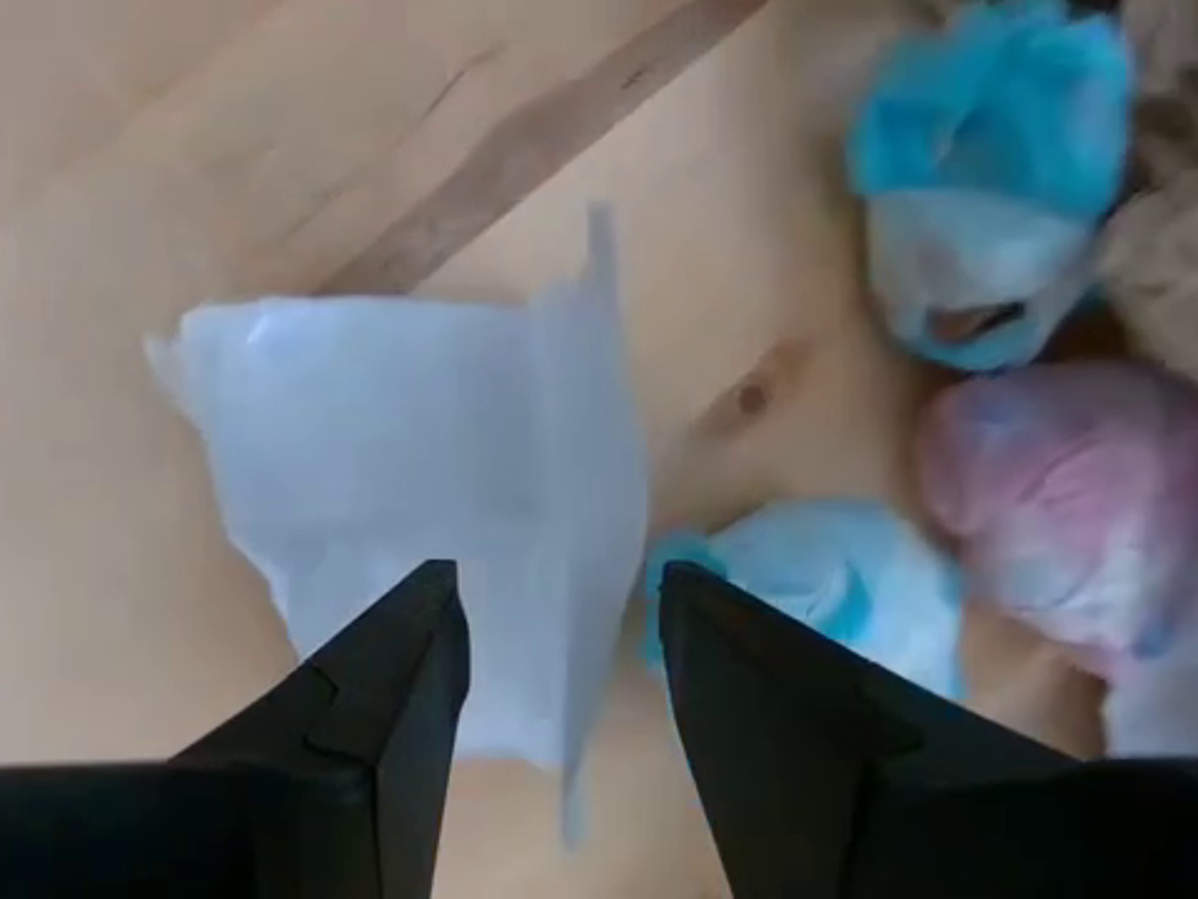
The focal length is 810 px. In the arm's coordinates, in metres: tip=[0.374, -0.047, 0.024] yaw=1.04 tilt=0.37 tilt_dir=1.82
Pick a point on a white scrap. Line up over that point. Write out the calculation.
White scrap: pixel (415, 463)
Going straight down, the gripper lands at: (519, 567)
Gap right in the image ≈ -0.016 m
Gap up in the image ≈ 0.017 m
Image right, in the arm's axes = (cos(yaw), sin(yaw)) = (cos(1.04), sin(1.04)) = (0.506, 0.862)
Image up, in the arm's axes = (-sin(yaw), cos(yaw)) = (-0.862, 0.506)
Move = gap right × image right + gap up × image up = -0.016 × (0.506, 0.862) + 0.017 × (-0.862, 0.506) = (-0.023, -0.005) m
New position = tip + move = (0.374, -0.047) + (-0.023, -0.005) = (0.351, -0.052) m
Distance to move = √((-0.023)² + (-0.005)²) = 0.024 m
Lined up to begin with (within 0.02 m)? 0.024 ≥ 0.02, so no
